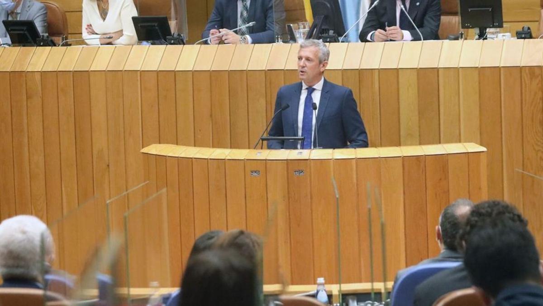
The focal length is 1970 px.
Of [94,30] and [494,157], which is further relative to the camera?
[94,30]

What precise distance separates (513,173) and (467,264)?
8.46 m

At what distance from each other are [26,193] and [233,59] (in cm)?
181

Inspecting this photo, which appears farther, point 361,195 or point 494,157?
point 494,157

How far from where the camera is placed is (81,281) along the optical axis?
15.9 feet

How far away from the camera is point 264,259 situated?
242 inches

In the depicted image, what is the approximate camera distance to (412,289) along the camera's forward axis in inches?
262

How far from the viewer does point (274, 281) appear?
20.0 feet

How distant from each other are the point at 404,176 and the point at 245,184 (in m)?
0.83

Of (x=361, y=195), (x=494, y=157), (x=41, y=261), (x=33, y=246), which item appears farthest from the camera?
(x=494, y=157)

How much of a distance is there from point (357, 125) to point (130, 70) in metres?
2.22

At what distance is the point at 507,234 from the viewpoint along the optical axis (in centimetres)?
454

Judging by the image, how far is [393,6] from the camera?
14.6m

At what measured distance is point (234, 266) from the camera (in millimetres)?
3887

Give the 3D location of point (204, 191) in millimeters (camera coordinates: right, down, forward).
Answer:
(-352, 204, 10297)

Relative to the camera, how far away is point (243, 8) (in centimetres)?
1516

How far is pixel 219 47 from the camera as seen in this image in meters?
13.8

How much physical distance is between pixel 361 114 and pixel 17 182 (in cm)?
259

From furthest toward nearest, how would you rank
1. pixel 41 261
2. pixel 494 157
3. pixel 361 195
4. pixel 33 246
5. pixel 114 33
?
pixel 114 33 > pixel 494 157 > pixel 361 195 > pixel 33 246 > pixel 41 261

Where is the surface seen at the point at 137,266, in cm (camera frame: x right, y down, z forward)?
(-46, 39, 683)

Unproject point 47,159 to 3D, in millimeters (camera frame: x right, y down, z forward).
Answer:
(-1594, 45, 13977)

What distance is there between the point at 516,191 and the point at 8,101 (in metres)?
3.72
